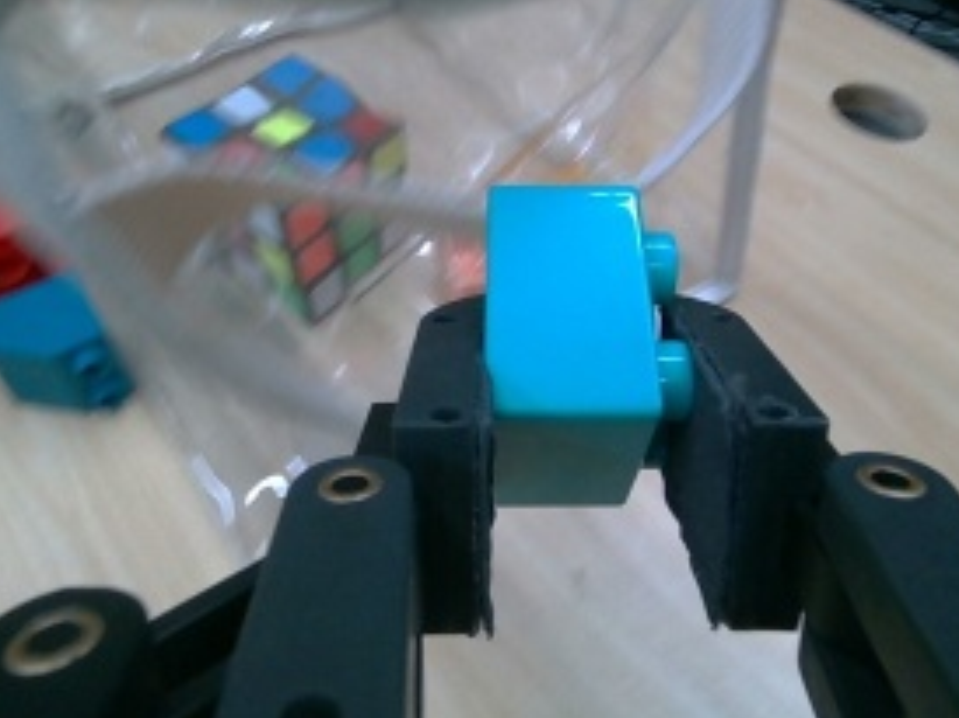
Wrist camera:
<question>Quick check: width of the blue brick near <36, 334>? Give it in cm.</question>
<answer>3.3 centimetres</answer>
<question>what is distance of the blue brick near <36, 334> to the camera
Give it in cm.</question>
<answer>21.7 centimetres</answer>
